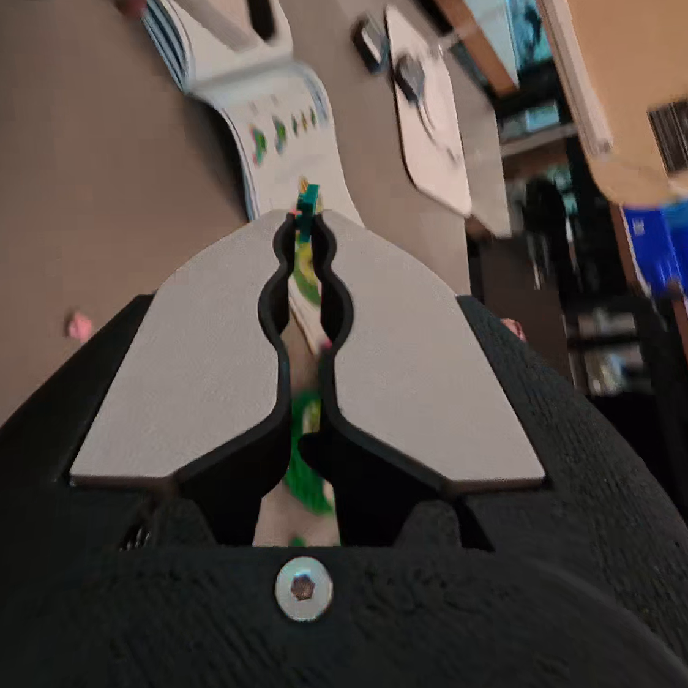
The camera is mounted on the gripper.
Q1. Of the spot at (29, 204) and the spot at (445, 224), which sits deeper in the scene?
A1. spot at (445, 224)

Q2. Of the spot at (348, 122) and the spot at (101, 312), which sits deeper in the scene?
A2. spot at (348, 122)

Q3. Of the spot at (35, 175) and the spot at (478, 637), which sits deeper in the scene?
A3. spot at (35, 175)

